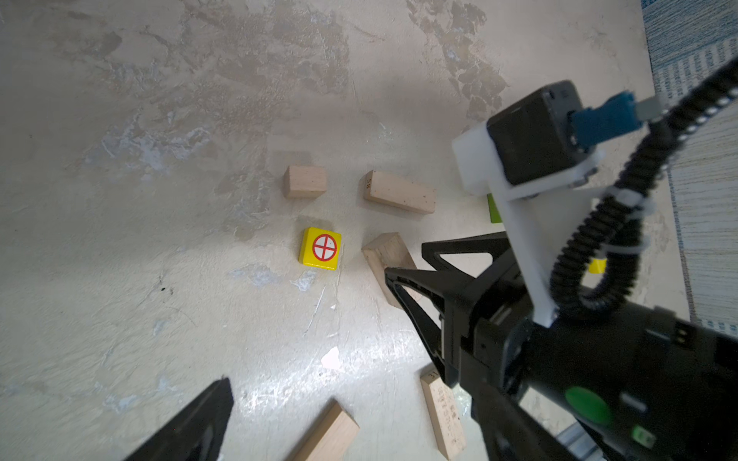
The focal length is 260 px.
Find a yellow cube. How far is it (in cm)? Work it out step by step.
Position in the image: (321, 242)
Edge pixels: (301, 244), (339, 251)
Span in the image = sqrt((339 - 301)^2 + (251 - 244)^2) = 39 px
Actual span: about 3.1 cm
Distance = focal length * actual span / span in the image = 260 * 3.1 / 39 = 20.7 cm
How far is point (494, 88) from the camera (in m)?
0.338
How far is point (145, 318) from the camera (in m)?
0.181
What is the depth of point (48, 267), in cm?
16.5
